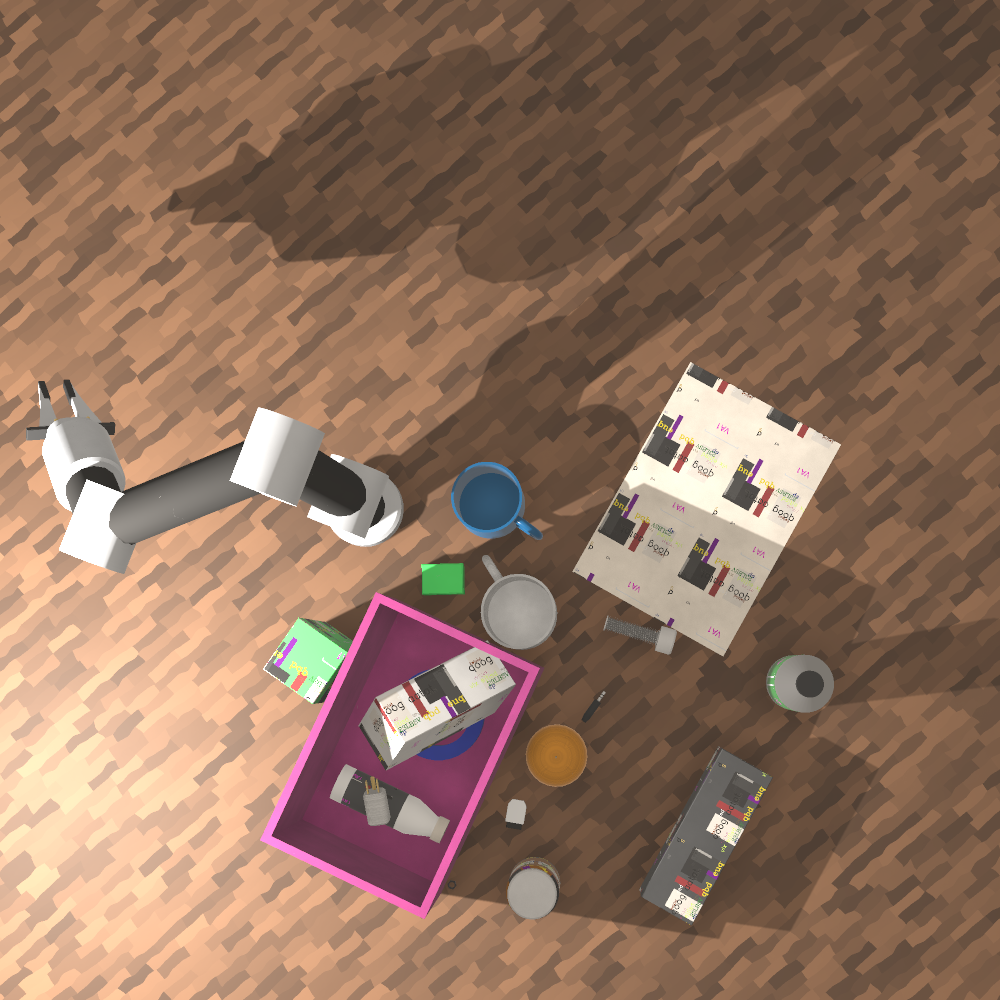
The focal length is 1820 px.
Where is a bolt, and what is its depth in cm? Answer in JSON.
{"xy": [657, 638], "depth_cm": 218.6}
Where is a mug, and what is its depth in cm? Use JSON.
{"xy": [490, 501], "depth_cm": 223.2}
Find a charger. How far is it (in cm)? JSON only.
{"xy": [376, 804], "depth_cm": 213.2}
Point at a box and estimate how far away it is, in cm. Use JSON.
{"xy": [435, 705], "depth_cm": 206.0}
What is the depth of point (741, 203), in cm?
225.4
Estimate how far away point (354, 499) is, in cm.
200.1
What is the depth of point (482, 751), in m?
2.206
